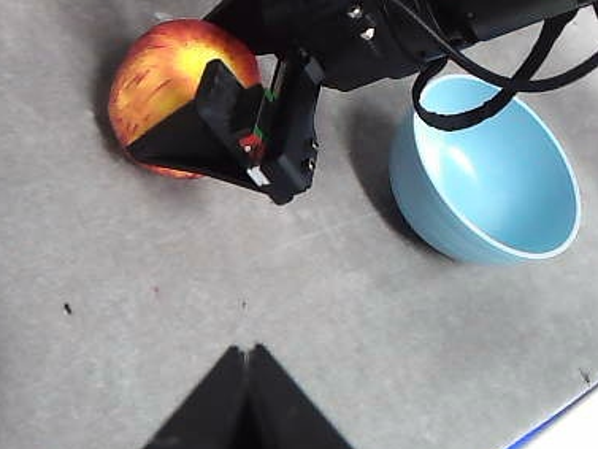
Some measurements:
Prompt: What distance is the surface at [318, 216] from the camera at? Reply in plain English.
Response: Around 41.6 cm.

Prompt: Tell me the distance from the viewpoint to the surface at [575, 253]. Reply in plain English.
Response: Its depth is about 52.4 cm.

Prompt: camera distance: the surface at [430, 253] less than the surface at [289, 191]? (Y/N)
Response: N

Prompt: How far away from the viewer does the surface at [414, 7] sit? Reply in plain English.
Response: It's 28.4 cm away.

